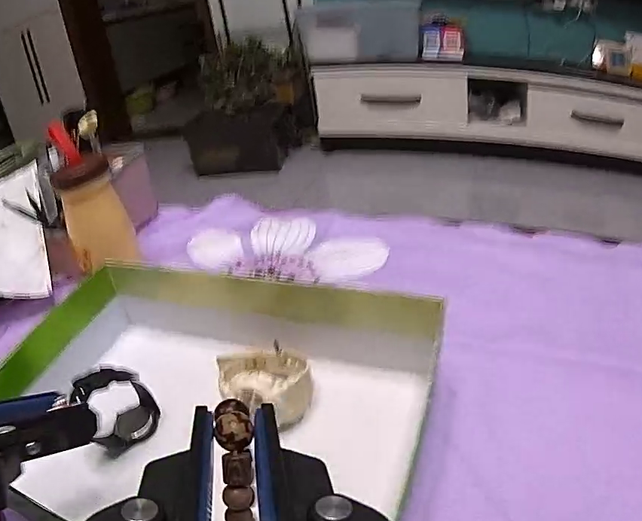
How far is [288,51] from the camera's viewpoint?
1877mm

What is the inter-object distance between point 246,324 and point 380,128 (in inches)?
62.92

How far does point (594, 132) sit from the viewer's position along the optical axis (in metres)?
1.556

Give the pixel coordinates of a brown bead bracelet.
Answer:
(236,489)

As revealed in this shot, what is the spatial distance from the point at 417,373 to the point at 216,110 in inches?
73.56

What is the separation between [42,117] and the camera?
8.267 ft

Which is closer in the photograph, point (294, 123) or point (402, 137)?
point (402, 137)

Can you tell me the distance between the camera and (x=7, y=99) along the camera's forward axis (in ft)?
8.145

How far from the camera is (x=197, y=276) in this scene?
13.28 inches

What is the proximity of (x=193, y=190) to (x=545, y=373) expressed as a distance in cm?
167.4

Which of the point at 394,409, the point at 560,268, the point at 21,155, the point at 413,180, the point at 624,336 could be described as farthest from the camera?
the point at 413,180

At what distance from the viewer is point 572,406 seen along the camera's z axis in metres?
0.288

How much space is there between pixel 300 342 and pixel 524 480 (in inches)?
7.44

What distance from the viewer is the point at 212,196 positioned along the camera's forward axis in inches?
68.27

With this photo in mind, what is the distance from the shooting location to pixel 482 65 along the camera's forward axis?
1574 mm

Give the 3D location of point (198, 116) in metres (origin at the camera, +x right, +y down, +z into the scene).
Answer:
(-0.510, -0.634, 1.896)

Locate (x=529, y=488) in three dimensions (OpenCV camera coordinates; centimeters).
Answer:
(13.5, 13.4, 24.2)

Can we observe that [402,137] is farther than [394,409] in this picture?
Yes
